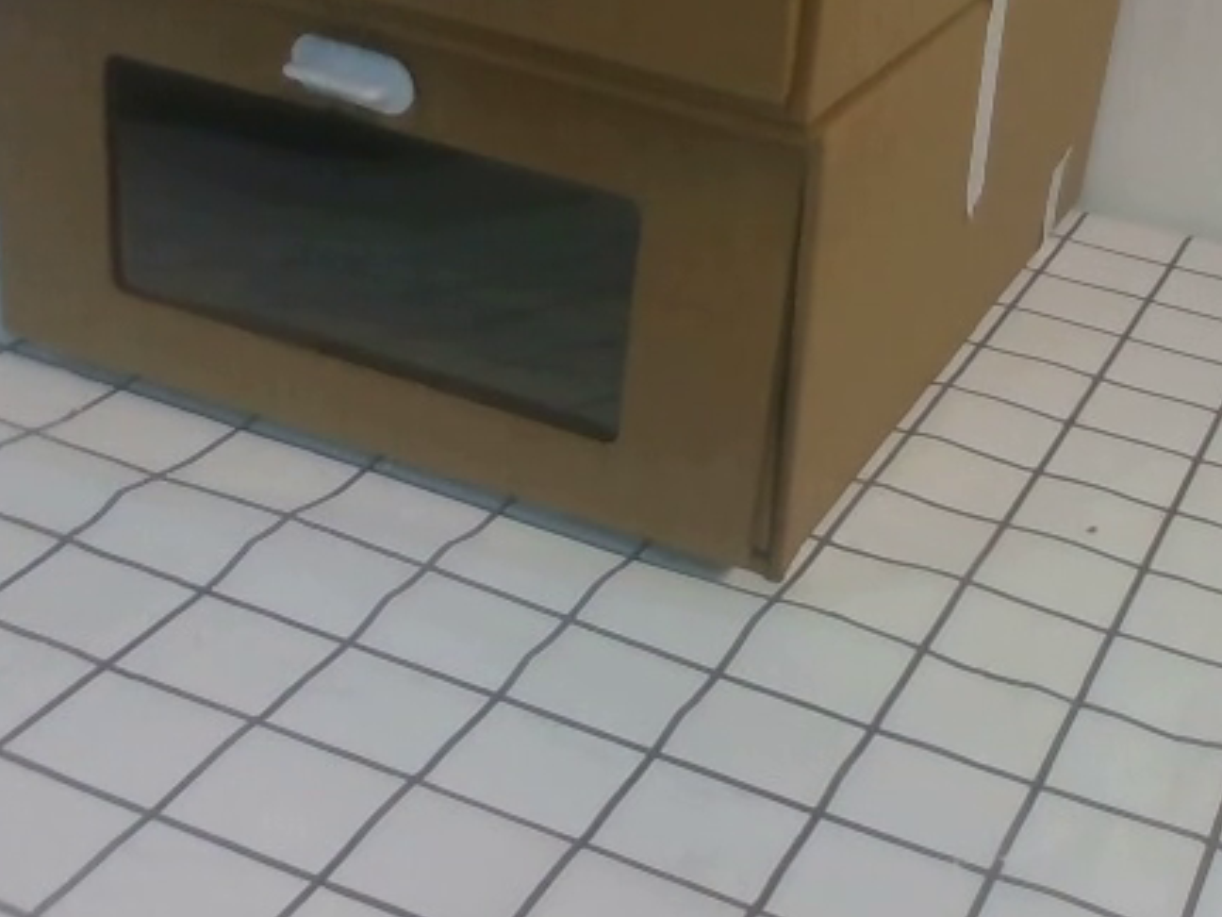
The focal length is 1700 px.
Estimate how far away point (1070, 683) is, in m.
0.488
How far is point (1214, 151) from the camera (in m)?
0.732
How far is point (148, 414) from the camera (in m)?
0.551
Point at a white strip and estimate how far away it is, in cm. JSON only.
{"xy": [994, 69], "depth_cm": 56.1}
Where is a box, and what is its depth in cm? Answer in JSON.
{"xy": [742, 290], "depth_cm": 45.7}
